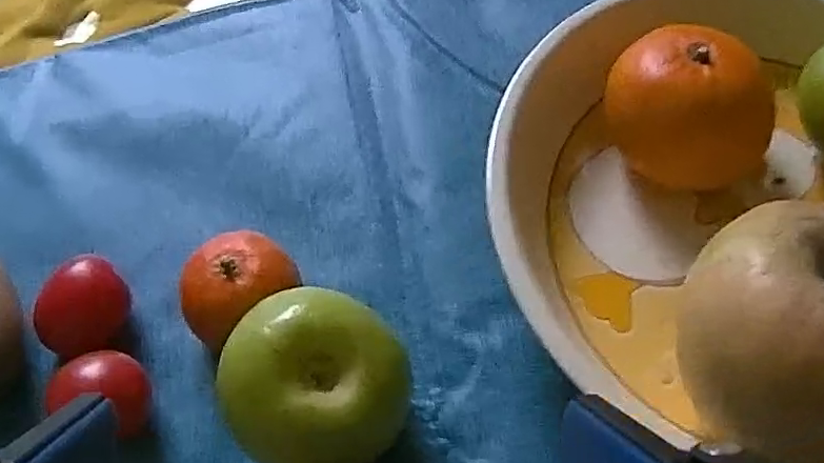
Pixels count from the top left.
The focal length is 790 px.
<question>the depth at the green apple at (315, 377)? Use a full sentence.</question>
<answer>The green apple at (315, 377) sits 19.3 centimetres from the camera.</answer>
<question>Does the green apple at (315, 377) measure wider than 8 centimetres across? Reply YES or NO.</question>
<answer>NO</answer>
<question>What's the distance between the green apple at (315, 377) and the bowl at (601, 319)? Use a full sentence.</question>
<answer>The distance of the green apple at (315, 377) from the bowl at (601, 319) is about 9.2 centimetres.</answer>
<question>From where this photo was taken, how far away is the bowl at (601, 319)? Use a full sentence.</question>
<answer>The camera sees the bowl at (601, 319) at a depth of 22.7 centimetres.</answer>
